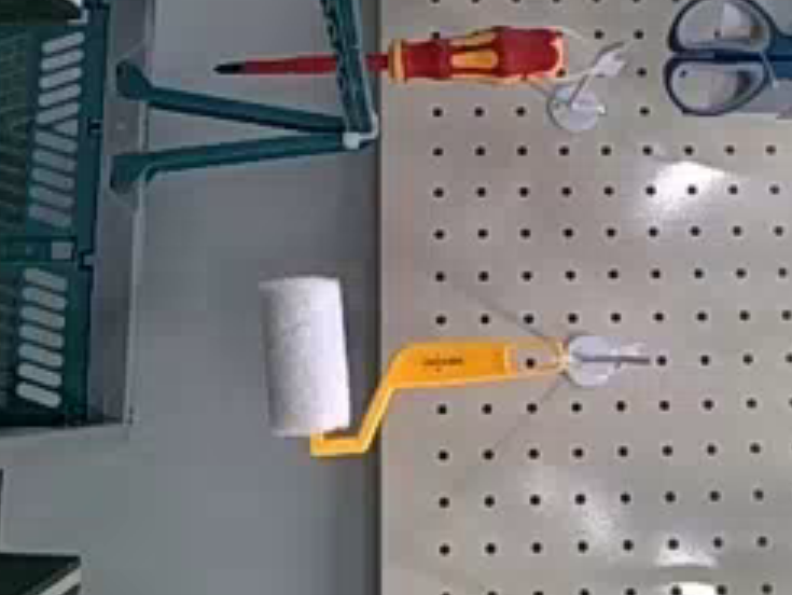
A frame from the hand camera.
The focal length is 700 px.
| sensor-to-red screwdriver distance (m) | 0.403 |
